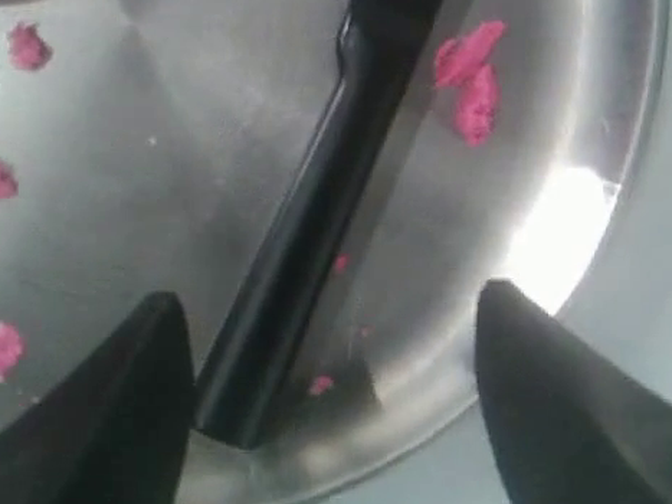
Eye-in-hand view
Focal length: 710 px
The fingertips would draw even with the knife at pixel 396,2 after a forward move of 3.0 inches.
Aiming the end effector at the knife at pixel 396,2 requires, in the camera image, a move up.
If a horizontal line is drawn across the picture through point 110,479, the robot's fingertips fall above it.
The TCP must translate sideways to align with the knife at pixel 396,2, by 0.8 inches right.
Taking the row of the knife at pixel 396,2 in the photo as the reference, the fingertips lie below it.
